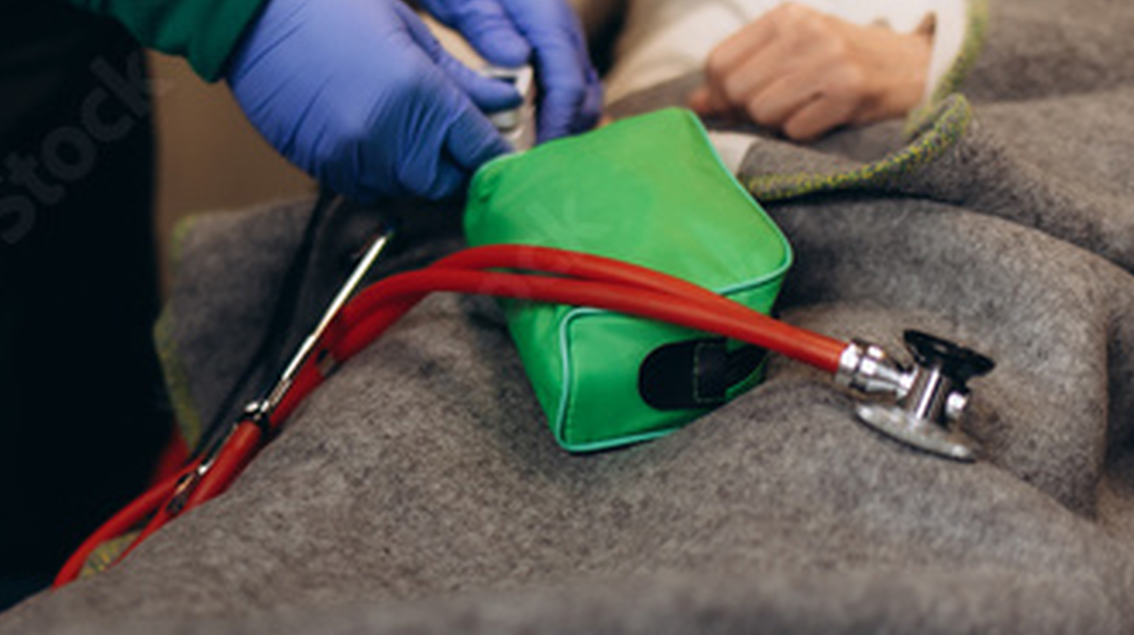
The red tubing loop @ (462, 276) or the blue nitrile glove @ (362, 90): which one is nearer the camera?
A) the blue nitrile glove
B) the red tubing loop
B
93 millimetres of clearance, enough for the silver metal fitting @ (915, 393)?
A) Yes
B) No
A
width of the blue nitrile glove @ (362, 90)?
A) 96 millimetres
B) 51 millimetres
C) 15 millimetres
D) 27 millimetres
A
